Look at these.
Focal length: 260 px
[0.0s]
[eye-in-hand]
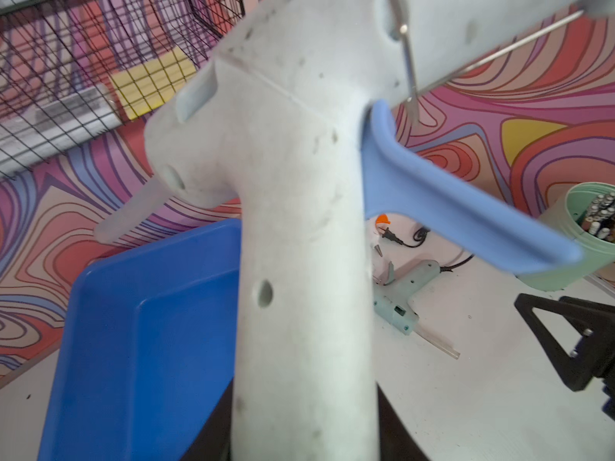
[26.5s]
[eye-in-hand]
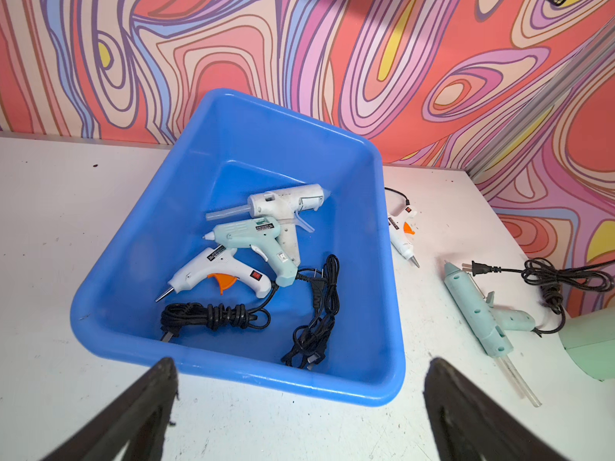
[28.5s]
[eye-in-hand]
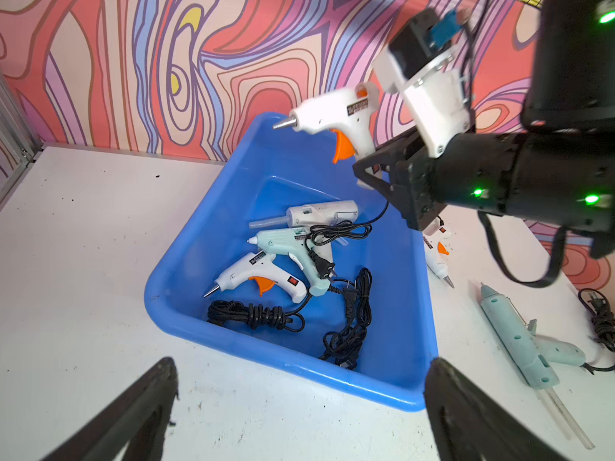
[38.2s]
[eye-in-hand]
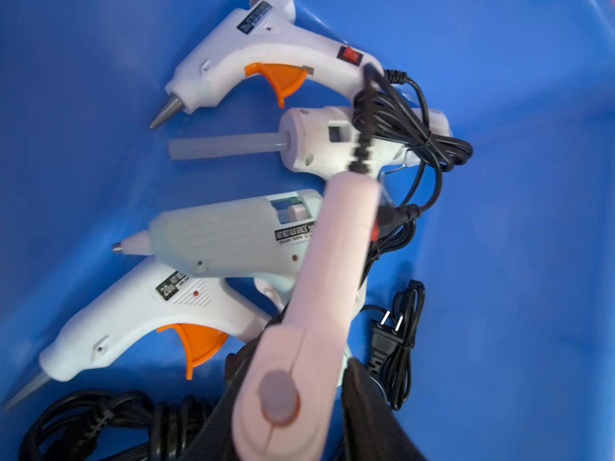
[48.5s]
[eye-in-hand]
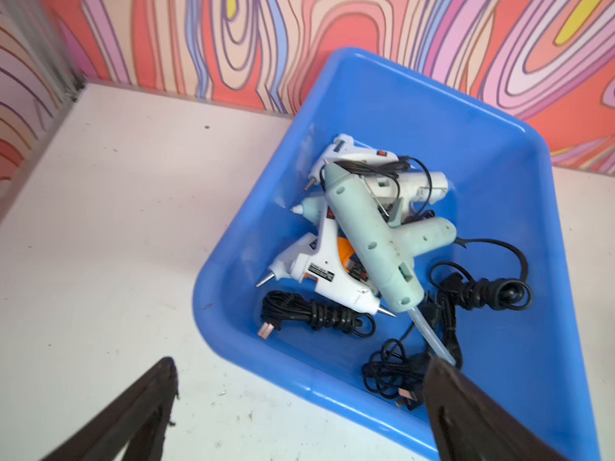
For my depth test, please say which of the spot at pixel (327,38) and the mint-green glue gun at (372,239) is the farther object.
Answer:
spot at pixel (327,38)
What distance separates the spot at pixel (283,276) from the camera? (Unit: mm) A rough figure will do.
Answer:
312
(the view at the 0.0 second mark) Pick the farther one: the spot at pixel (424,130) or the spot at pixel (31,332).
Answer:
spot at pixel (424,130)
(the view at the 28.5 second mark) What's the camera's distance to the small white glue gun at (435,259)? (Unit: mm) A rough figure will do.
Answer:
525
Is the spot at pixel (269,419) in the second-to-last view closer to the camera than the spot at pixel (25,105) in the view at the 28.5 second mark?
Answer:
yes
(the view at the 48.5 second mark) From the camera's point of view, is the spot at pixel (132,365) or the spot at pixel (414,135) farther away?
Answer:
spot at pixel (414,135)
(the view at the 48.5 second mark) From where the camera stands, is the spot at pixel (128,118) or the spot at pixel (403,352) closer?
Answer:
spot at pixel (403,352)
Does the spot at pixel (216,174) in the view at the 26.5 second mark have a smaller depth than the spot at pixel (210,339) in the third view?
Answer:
no
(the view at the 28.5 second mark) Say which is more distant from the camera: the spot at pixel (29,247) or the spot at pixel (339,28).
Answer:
spot at pixel (339,28)
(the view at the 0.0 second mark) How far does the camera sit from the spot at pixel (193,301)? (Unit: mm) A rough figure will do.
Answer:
510
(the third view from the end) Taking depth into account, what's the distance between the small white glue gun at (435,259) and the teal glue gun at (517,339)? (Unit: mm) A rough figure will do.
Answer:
170
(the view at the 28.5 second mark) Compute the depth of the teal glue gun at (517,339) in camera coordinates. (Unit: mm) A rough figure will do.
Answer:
438
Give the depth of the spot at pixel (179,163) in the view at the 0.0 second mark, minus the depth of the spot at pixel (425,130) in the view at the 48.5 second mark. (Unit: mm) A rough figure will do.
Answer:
-320
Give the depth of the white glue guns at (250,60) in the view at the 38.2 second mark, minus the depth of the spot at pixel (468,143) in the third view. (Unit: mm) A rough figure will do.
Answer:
-40
